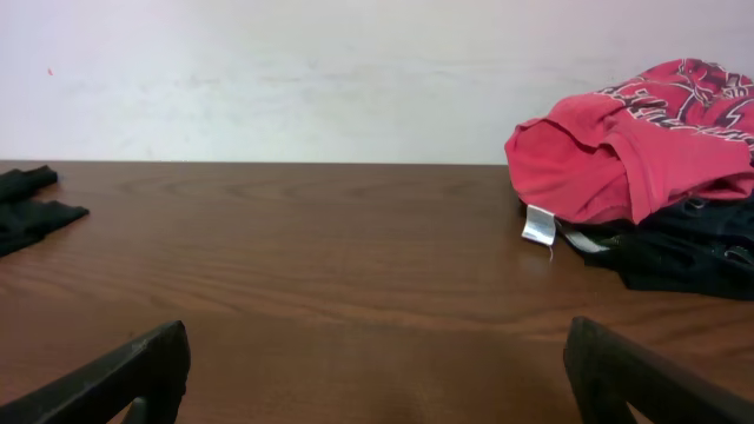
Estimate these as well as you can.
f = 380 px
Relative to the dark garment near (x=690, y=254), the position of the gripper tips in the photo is lower.
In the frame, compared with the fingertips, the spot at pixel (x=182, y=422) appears lower.
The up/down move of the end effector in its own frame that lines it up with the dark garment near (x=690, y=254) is 9.4 cm down.
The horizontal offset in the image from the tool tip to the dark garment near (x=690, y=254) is 26.4 cm to the right.
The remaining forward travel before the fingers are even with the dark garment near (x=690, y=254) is 20.3 cm.
